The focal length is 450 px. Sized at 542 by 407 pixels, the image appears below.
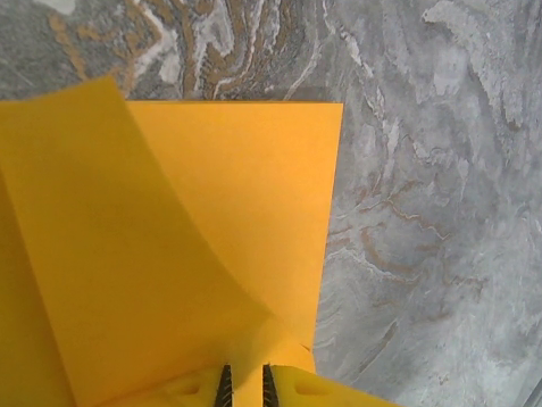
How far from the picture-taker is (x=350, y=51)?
10.4 cm

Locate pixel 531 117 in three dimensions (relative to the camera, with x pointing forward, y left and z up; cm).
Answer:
(22.9, -12.7, 4.2)

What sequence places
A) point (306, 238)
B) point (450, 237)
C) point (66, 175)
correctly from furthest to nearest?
point (450, 237), point (306, 238), point (66, 175)

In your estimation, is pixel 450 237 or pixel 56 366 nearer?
pixel 56 366

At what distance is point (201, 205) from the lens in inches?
3.06

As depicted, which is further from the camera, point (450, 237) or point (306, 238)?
point (450, 237)

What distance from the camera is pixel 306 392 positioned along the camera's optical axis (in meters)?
0.076

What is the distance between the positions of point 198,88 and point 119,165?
19 mm

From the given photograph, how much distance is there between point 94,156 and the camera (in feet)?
0.201

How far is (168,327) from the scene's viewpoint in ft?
0.253

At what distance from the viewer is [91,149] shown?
0.199ft

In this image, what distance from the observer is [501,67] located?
7.10 inches

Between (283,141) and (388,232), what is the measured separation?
62 millimetres

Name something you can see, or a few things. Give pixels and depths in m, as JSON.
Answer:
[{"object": "paper", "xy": [211, 210], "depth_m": 0.080}]

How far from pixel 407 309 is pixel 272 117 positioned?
10.8 centimetres

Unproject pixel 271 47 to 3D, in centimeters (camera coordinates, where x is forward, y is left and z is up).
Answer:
(8.5, 0.0, 2.9)

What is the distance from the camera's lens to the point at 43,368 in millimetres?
62

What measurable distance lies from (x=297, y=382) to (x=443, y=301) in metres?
0.132
